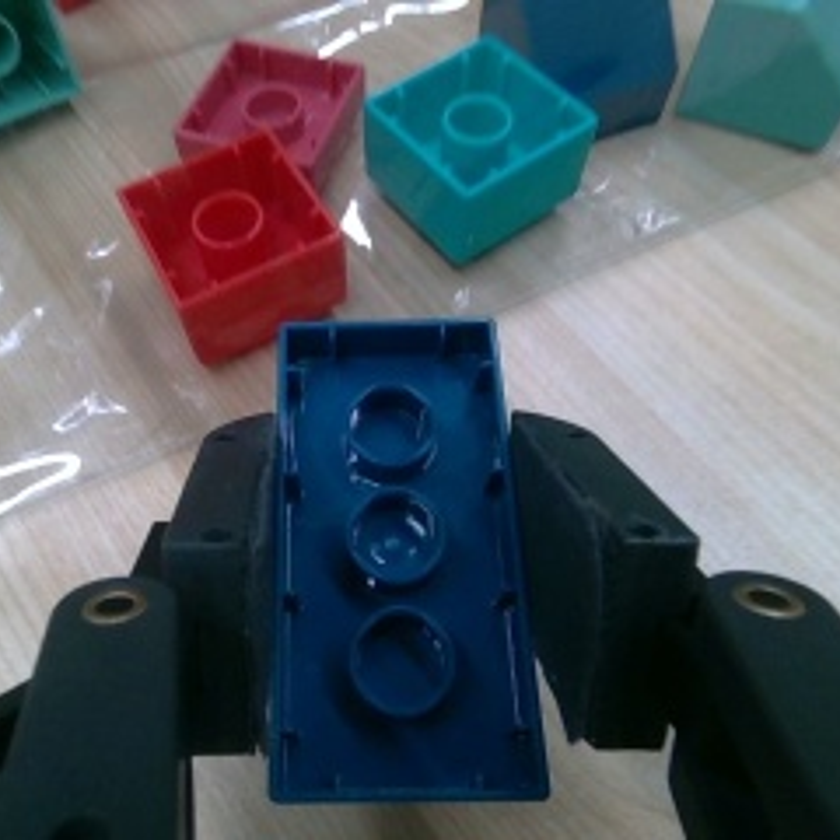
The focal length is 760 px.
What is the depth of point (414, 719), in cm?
8.0
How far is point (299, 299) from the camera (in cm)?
13.8
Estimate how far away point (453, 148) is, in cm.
14.2
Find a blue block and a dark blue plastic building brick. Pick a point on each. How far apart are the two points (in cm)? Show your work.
Blue block: pixel (481, 131), depth ≈ 14.7 cm
Dark blue plastic building brick: pixel (376, 575), depth ≈ 8.6 cm
Offset across the image ≈ 7.7 cm
Depth offset = 14.7 - 8.6 = 6.1 cm
Straight-line distance = √(offset across the image² + depth offset²) = √(7.7² + 6.1²) = 9.8 cm
